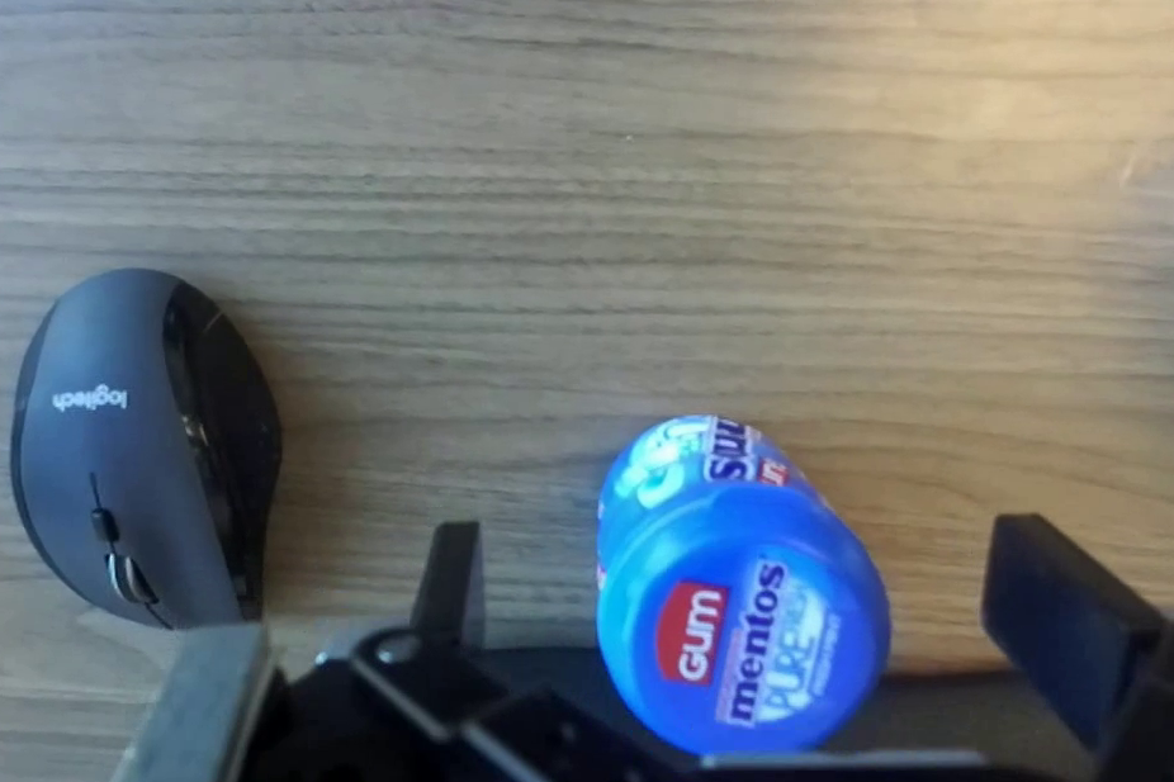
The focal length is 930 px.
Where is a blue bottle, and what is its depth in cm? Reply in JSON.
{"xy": [743, 597], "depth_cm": 16.3}
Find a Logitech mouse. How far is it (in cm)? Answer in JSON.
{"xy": [146, 445], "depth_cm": 24.0}
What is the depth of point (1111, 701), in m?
0.128
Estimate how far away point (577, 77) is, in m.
0.250
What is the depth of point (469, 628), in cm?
12.9
